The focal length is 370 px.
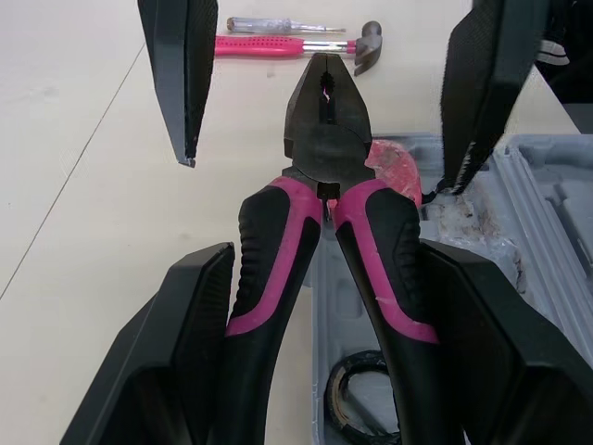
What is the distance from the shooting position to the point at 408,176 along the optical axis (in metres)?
0.23

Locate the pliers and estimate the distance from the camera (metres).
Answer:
[325, 130], 0.130 metres

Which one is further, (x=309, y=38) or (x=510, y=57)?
(x=309, y=38)

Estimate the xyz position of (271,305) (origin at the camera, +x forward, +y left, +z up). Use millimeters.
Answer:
(76, 5, -17)

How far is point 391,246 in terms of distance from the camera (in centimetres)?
8.5

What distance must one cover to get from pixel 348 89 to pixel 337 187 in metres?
0.05

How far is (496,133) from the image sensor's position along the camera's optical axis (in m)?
0.09

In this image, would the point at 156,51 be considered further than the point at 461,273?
Yes

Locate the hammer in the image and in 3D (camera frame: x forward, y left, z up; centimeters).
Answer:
(278,45), at (36.1, 1.6, 17.7)

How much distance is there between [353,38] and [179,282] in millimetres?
372

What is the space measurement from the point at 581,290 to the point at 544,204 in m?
0.06

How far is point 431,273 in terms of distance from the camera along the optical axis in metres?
0.08

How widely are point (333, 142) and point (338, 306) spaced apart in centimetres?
9.3

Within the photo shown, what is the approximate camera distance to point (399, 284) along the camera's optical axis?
0.08m

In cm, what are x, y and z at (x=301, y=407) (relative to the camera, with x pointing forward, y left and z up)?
(16.5, -0.3, -8.4)

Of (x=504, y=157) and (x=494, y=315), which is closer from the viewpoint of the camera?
(x=494, y=315)

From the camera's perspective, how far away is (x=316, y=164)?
11.5 cm

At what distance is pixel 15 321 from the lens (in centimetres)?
20.6

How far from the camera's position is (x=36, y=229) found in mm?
247
